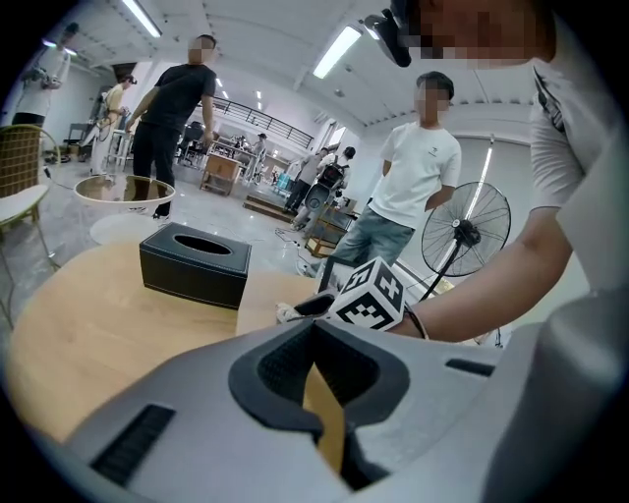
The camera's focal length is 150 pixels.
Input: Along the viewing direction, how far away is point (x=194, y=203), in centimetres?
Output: Close to 177.0 centimetres.
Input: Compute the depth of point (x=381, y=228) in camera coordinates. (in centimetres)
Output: It's about 83.6 centimetres away.
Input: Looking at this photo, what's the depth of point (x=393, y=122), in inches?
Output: The depth is 87.4 inches.
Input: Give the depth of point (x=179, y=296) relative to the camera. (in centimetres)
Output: About 22.5 centimetres.
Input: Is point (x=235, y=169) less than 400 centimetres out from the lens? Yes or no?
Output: yes
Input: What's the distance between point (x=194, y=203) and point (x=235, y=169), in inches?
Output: About 48.4 inches, straight-line.
